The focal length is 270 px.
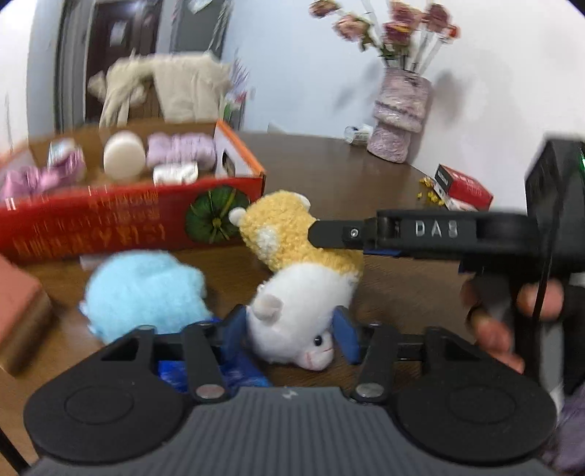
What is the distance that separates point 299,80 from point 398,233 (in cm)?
124.9

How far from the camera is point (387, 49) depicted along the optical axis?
50.4cm

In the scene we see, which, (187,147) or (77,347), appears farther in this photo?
(187,147)

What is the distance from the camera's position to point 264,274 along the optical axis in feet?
0.750

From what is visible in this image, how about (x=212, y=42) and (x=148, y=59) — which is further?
(x=212, y=42)

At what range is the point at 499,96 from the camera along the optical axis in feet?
1.302

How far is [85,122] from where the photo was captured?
308.2 cm

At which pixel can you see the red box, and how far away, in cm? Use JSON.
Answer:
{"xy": [110, 220], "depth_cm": 17.7}

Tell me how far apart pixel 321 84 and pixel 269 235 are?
102.4 centimetres

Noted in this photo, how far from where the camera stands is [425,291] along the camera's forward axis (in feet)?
0.817

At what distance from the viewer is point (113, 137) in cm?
31.2

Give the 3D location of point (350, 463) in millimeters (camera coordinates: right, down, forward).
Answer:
(11, 40, 37)

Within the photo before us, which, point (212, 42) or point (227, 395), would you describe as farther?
point (212, 42)

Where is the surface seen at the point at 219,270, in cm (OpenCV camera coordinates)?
(-5.9, 2.2, 22.0)

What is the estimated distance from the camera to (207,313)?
0.518ft

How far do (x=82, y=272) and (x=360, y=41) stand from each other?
68.1 cm

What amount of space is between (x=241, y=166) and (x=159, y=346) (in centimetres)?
21.6

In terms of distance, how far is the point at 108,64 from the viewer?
9.084ft
